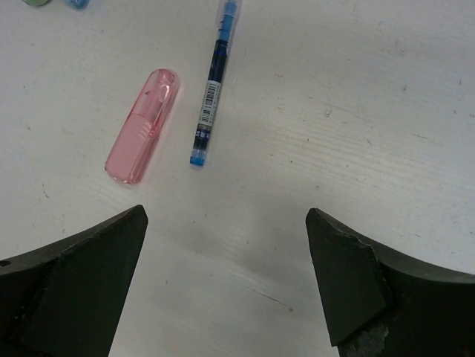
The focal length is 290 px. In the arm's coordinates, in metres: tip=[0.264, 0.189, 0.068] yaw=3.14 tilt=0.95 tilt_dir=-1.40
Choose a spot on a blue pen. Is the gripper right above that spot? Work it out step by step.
Blue pen: pixel (228, 13)
Going straight down, the gripper lands at: (245, 210)
Offset right in the picture ≈ -0.010 m
Offset up in the picture ≈ 0.133 m
Picture right, in the arm's axes = (cos(yaw), sin(yaw)) = (cos(3.14), sin(3.14)) = (-1.000, 0.002)
Picture up, in the arm's axes = (-sin(yaw), cos(yaw)) = (-0.002, -1.000)
Move = offset right * picture right + offset up * picture up = -0.010 * (-1.000, 0.002) + 0.133 * (-0.002, -1.000) = (0.010, -0.133) m
Target = tip + move = (0.264, 0.189) + (0.010, -0.133) = (0.274, 0.056) m
Length of the move = sqrt(0.010^2 + (-0.133)^2) = 0.133 m
Lined up (within 0.02 m)? 0.133 >= 0.02, so no
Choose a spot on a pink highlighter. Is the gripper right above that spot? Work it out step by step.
Pink highlighter: pixel (136, 143)
Going straight down, the gripper lands at: (245, 210)
Offset right in the picture ≈ -0.076 m
Offset up in the picture ≈ 0.046 m
Picture right, in the arm's axes = (cos(yaw), sin(yaw)) = (cos(3.14), sin(3.14)) = (-1.000, 0.002)
Picture up, in the arm's axes = (-sin(yaw), cos(yaw)) = (-0.002, -1.000)
Move = offset right * picture right + offset up * picture up = -0.076 * (-1.000, 0.002) + 0.046 * (-0.002, -1.000) = (0.076, -0.046) m
Target = tip + move = (0.264, 0.189) + (0.076, -0.046) = (0.340, 0.143) m
Length of the move = sqrt(0.076^2 + (-0.046)^2) = 0.089 m
Lined up (within 0.02 m)? 0.089 >= 0.02, so no
